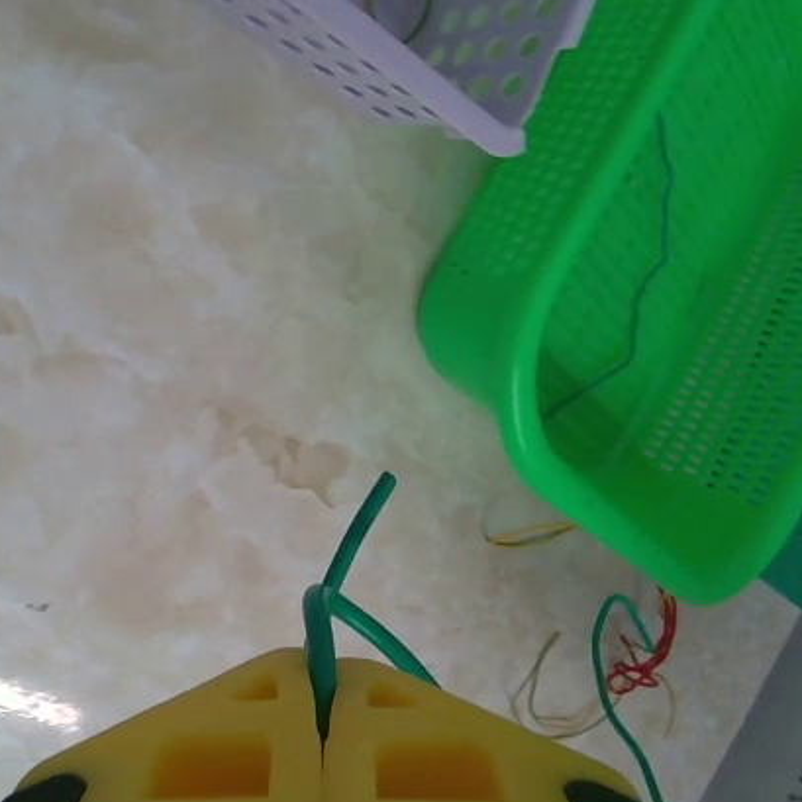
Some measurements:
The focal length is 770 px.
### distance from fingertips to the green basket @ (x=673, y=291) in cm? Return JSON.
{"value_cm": 43.3}

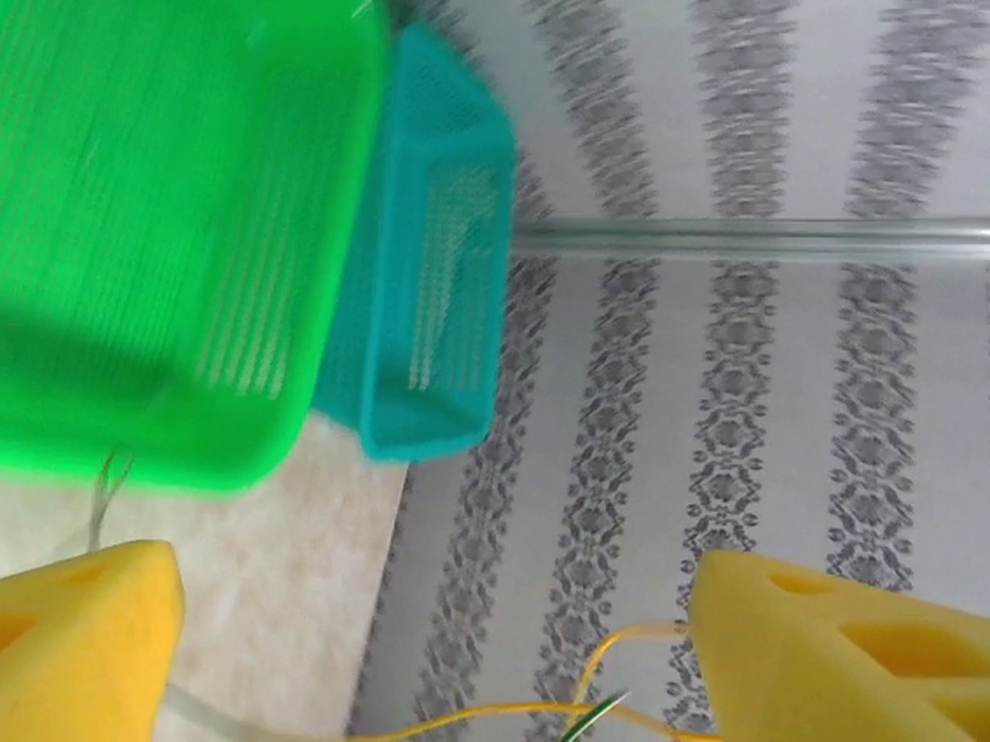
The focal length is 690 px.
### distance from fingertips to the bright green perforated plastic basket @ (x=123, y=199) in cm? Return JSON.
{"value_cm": 40.7}

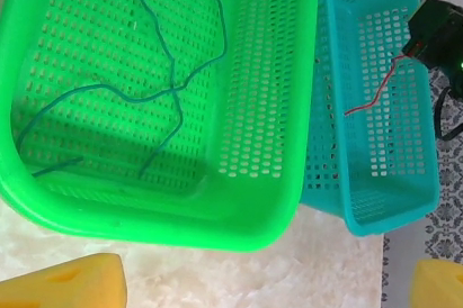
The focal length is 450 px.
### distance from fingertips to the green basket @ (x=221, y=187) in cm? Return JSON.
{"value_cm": 33.5}

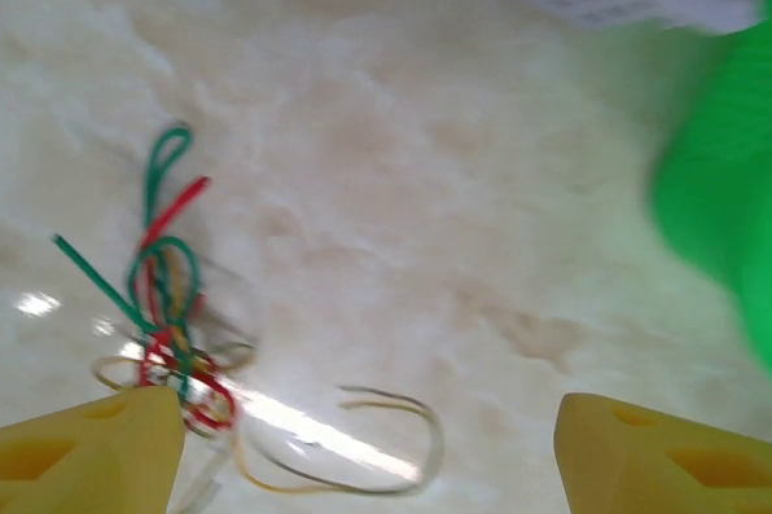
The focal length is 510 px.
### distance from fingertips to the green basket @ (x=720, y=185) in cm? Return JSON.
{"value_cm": 17.7}

